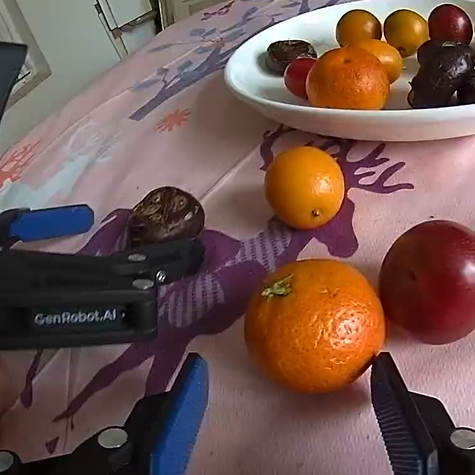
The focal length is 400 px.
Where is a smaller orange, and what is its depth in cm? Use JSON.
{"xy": [304, 186], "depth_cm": 16.6}
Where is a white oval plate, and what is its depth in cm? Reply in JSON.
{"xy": [392, 121], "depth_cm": 17.0}
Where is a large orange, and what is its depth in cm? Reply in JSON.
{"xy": [314, 325], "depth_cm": 11.0}
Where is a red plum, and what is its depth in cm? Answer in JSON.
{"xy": [439, 281], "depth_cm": 11.2}
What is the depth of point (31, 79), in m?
1.046
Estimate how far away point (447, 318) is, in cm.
11.3
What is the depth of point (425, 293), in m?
0.114
